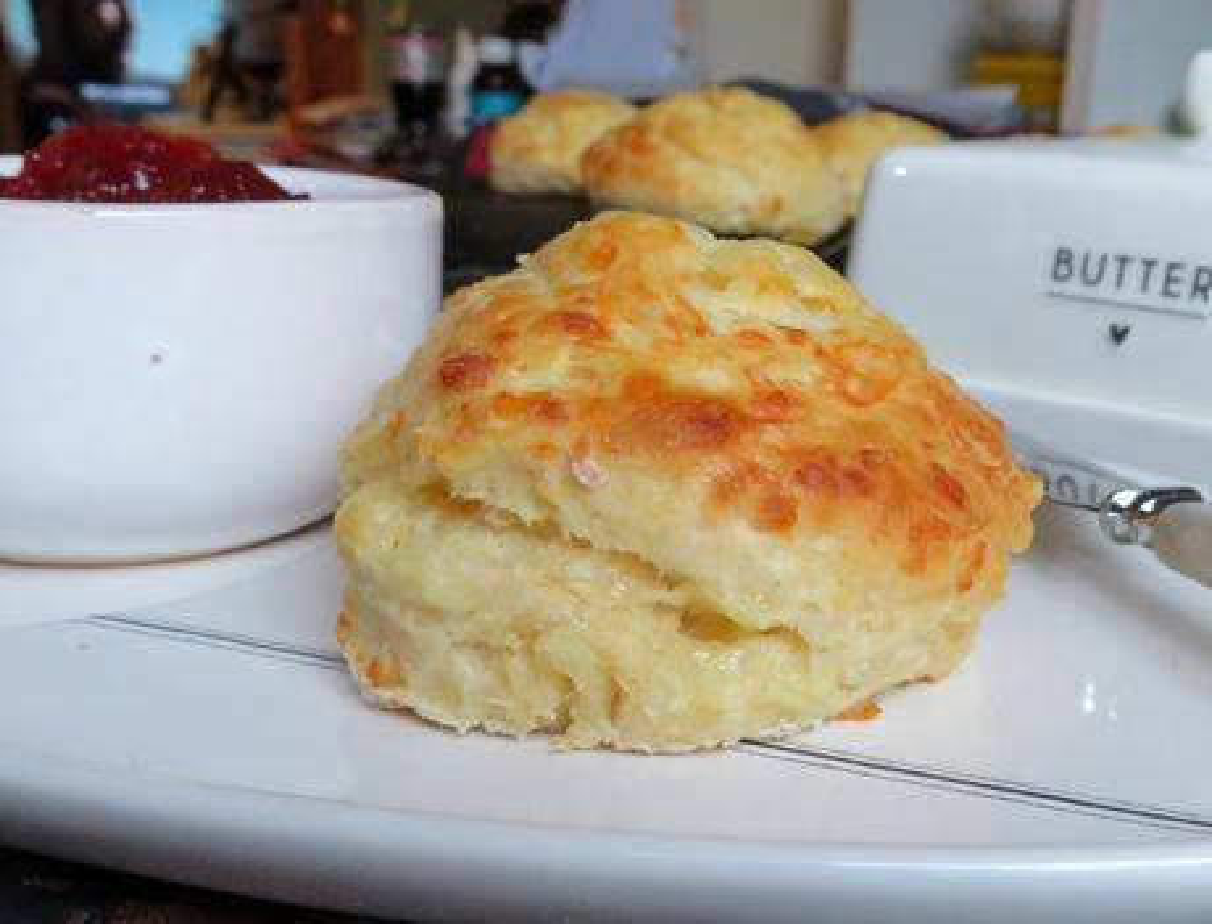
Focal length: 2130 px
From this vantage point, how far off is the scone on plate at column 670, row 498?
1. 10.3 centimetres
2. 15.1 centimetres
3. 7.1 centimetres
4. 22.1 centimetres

4

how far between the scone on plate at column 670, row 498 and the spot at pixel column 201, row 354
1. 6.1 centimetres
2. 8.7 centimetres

1

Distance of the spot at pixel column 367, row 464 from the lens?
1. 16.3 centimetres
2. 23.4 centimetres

2

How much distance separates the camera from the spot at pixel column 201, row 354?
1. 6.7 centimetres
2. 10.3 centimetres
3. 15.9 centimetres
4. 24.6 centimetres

4

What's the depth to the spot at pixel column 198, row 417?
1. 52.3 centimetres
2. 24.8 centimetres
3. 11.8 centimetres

2

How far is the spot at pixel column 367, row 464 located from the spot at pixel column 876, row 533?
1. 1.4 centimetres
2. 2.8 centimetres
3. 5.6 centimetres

3

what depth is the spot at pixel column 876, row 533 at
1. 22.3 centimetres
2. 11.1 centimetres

1

